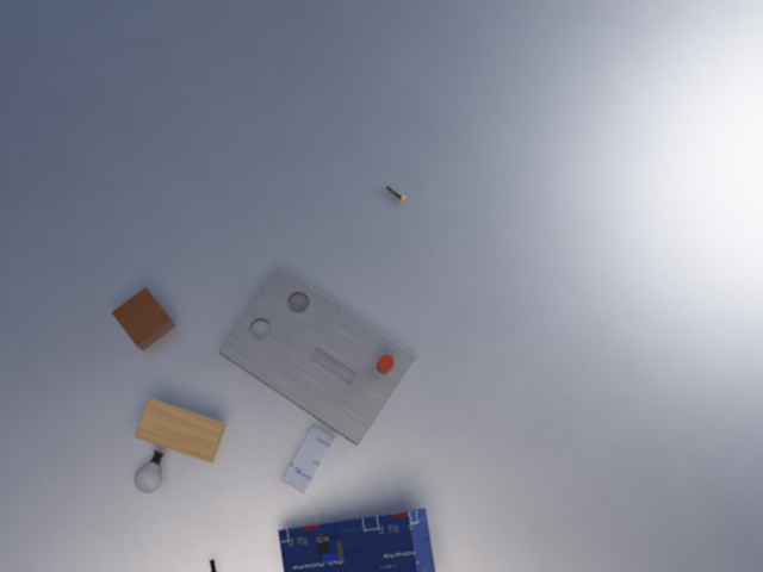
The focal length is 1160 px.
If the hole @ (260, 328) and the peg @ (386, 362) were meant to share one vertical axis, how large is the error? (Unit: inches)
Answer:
5 in
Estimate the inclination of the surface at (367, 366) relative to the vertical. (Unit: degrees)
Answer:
90°
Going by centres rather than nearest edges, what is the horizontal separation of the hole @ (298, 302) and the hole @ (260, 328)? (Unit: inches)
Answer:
2 in
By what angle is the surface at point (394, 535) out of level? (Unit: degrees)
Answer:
29°
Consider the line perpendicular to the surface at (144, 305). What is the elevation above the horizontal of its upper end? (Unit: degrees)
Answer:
90°
